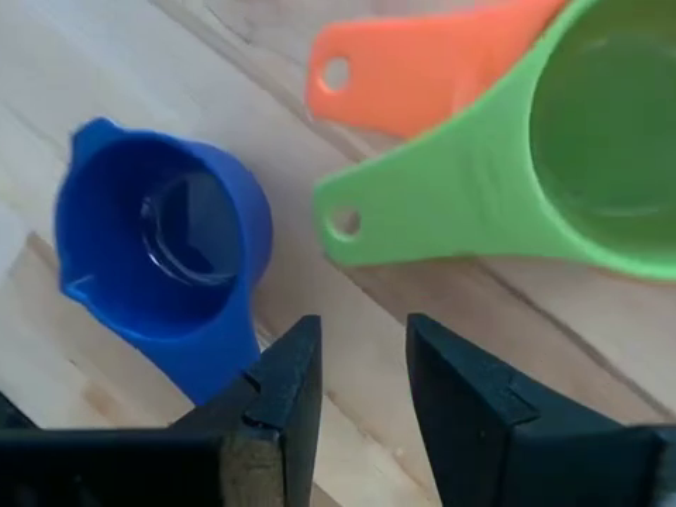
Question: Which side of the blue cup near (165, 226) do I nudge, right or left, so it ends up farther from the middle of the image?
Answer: right

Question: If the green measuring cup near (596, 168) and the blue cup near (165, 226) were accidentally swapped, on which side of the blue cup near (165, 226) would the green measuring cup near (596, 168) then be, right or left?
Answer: left

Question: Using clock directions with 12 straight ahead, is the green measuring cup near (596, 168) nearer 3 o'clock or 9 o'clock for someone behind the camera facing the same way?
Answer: 3 o'clock

